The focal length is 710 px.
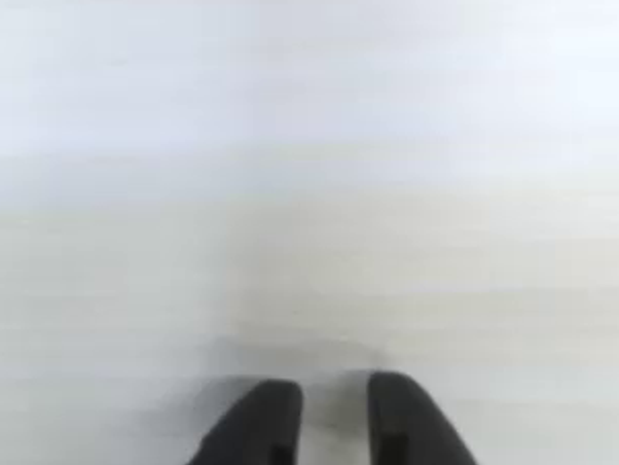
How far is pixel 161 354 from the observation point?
118 mm

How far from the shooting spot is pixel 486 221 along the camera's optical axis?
116 mm

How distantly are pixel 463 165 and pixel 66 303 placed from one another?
69 millimetres

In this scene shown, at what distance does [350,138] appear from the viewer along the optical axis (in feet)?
0.378

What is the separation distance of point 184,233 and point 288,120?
0.083 ft

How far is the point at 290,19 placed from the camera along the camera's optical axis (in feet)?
0.373

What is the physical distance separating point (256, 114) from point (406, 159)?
0.083 feet

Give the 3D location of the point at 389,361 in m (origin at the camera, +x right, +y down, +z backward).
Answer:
(0.013, 0.020, -0.117)

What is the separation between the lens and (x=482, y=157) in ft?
0.378

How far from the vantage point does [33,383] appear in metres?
0.118

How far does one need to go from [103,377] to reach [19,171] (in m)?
0.037

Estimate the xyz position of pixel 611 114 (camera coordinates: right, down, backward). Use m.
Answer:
(0.046, -0.018, -0.115)

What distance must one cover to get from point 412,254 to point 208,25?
5.0 centimetres

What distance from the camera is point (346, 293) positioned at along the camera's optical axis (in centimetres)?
11.7

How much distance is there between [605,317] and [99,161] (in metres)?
0.084

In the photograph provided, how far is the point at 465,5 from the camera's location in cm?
11.4

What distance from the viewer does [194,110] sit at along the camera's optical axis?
11.5 cm

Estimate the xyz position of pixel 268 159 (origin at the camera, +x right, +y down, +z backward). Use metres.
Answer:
(-0.007, -0.012, -0.115)
